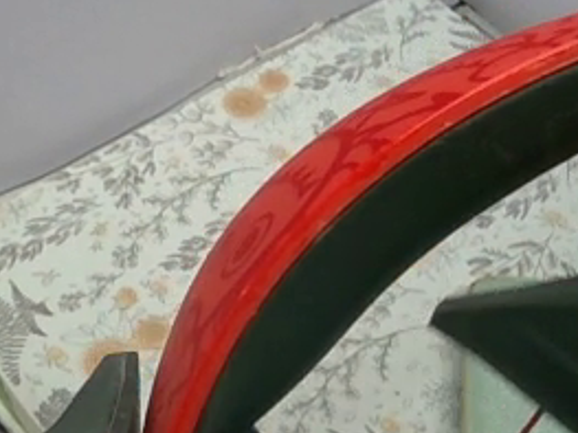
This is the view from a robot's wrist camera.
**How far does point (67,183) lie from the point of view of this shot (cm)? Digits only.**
73.7

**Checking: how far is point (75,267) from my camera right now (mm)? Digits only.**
687

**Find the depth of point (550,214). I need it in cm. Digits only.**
77.4

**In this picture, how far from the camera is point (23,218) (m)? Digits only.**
0.710

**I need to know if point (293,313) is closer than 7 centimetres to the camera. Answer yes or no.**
No

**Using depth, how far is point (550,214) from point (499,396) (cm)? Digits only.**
19.4

